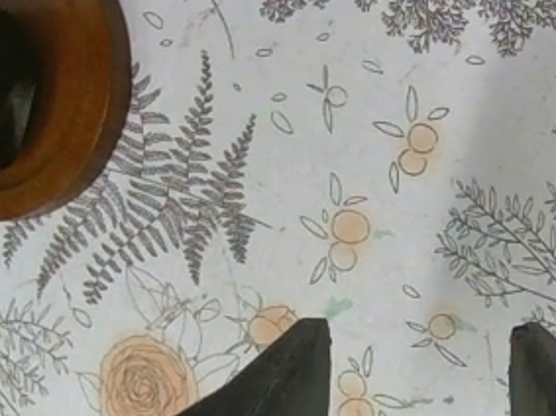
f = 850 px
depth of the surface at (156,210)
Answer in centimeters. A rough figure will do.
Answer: 30
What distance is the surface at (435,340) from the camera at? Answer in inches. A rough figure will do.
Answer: 10
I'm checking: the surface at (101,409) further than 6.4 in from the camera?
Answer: Yes
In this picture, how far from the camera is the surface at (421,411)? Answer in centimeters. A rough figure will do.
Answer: 26
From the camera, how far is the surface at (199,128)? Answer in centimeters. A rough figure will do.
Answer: 30
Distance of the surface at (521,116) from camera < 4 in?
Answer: No
